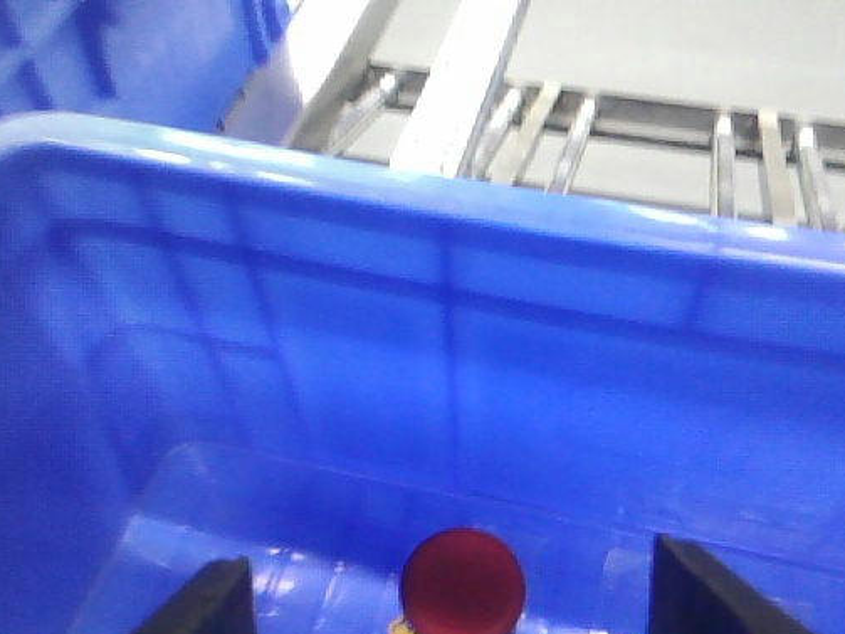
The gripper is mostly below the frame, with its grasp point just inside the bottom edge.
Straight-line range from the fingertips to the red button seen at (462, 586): 0.125 m.
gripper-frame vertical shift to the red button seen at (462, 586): Down: 0.068 m.
